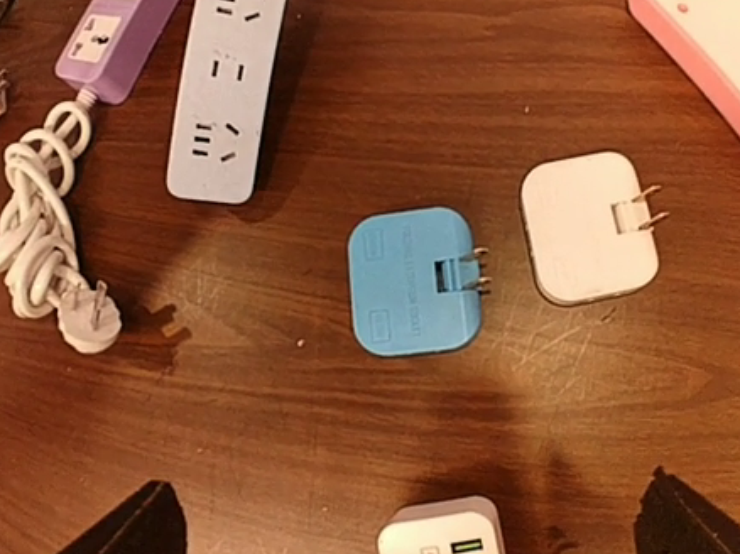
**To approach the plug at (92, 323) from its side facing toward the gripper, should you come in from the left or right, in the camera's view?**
right

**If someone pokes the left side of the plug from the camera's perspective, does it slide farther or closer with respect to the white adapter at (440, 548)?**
closer

